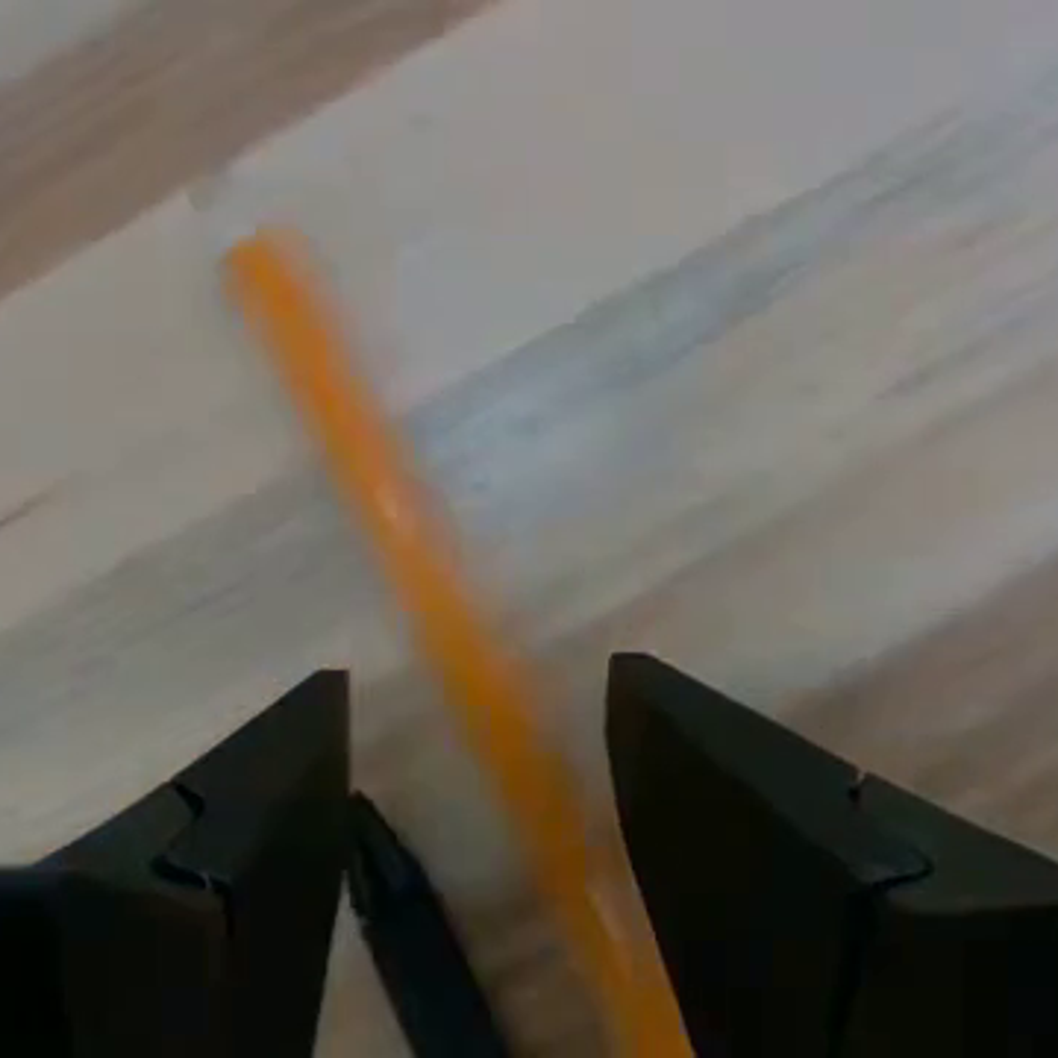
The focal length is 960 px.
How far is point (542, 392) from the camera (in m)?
0.120
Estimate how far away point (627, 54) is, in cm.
12.3
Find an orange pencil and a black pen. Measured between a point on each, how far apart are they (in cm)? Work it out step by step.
Orange pencil: pixel (398, 545), depth ~ 12.1 cm
Black pen: pixel (404, 912), depth ~ 11.5 cm
Gap across the image ~ 4.4 cm
Depth gap = 12.1 - 11.5 = 0.6 cm
Total distance = sqrt(gap across the image**2 + depth gap**2) = sqrt(4.4**2 + 0.6**2) = 4.4 cm
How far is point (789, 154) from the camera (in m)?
0.117
